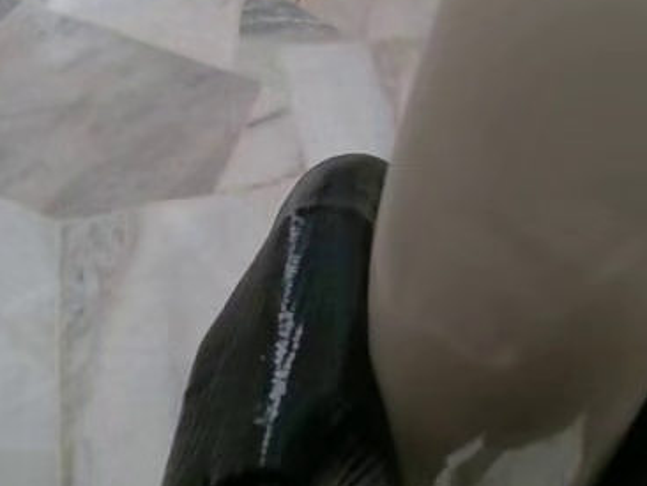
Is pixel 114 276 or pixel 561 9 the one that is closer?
pixel 561 9

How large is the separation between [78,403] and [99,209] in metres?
0.231

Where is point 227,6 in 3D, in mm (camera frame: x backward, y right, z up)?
(-1035, -144, 354)

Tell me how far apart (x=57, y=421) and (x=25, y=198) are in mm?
276

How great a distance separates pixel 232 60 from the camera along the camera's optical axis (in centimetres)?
98.2

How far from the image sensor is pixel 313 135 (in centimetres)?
93.2

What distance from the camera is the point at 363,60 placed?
0.999 metres

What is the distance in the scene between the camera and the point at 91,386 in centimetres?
77.0

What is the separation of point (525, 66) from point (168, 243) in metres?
0.797

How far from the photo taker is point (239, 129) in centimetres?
92.7

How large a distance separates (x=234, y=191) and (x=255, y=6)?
0.328 m

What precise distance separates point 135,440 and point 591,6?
2.431 feet

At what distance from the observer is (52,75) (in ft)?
3.125

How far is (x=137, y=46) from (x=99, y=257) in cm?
32.6

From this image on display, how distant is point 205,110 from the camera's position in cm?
94.0

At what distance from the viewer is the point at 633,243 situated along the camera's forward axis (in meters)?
0.090

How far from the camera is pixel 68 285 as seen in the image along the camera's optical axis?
82.2 centimetres

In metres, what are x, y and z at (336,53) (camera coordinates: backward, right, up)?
(-1.003, 0.019, 0.272)

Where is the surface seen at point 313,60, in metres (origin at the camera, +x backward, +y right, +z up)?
(-0.992, -0.014, 0.259)
